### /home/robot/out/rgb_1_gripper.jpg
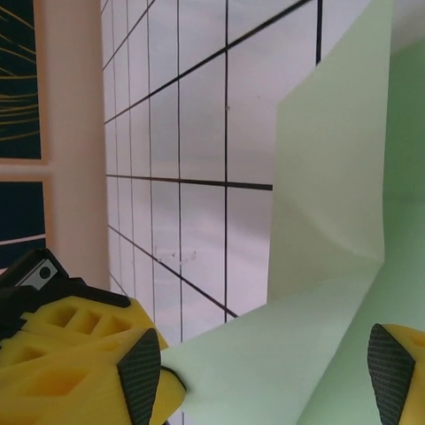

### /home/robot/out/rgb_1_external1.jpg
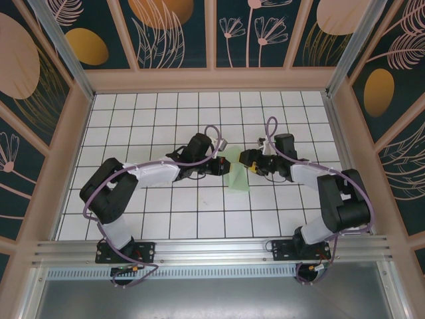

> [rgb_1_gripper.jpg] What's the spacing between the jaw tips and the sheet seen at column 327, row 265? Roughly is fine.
94 millimetres.
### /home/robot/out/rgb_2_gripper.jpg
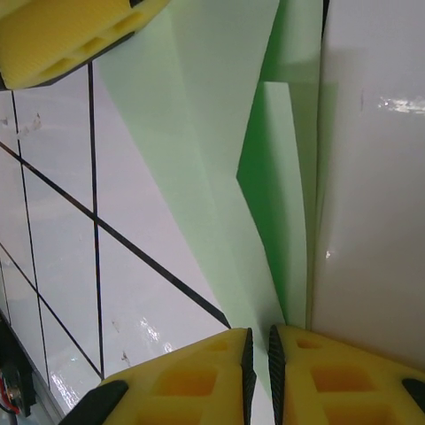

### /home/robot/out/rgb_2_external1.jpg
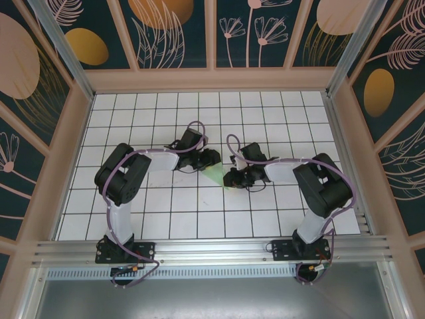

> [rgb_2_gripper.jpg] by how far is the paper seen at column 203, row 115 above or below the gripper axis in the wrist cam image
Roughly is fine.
Up by 55 millimetres.
